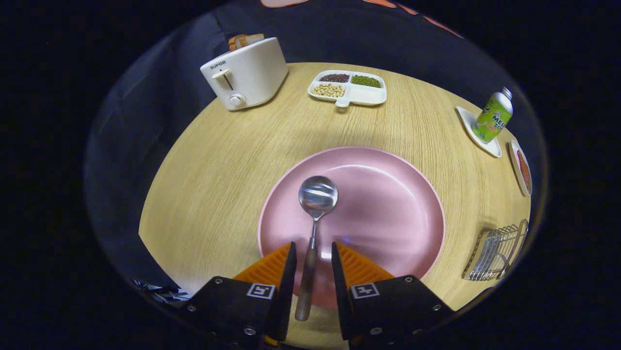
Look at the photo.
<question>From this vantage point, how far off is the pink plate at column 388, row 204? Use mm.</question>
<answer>176 mm</answer>
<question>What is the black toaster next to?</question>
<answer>The toaster is white, not black, and it is near a divided white dish.</answer>
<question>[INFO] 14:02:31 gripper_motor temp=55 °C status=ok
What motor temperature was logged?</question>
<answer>55 °C</answer>
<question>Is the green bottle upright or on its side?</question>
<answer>The green bottle is standing upright.</answer>
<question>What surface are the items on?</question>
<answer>A light wooden tabletop.</answer>
